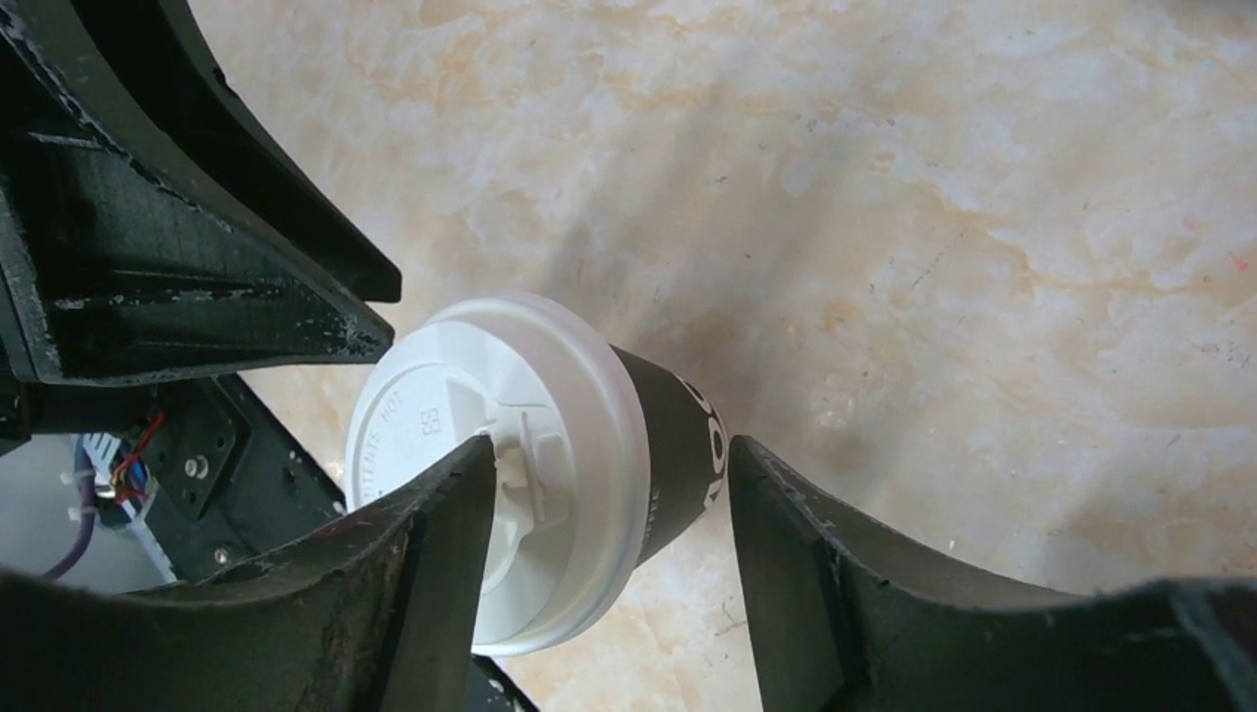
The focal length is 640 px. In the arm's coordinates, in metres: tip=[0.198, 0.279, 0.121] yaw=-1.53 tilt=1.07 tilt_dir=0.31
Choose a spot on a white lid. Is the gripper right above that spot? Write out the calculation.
White lid: pixel (504, 370)
Going straight down, the gripper lands at: (614, 448)
Error right in the image ~ -0.023 m
Error up in the image ~ 0.018 m
Image right, in the arm's axes = (cos(yaw), sin(yaw)) = (cos(-1.53), sin(-1.53)) = (0.041, -0.999)
Image up, in the arm's axes = (-sin(yaw), cos(yaw)) = (0.999, 0.041)
Move = error right * image right + error up * image up = -0.023 * (0.041, -0.999) + 0.018 * (0.999, 0.041) = (0.017, 0.024) m
Goal = tip + move = (0.198, 0.279) + (0.017, 0.024) = (0.215, 0.303) m
Distance to move = sqrt(0.017**2 + 0.024**2) = 0.029 m
Lined up (within 0.02 m)? 0.029 >= 0.02, so no
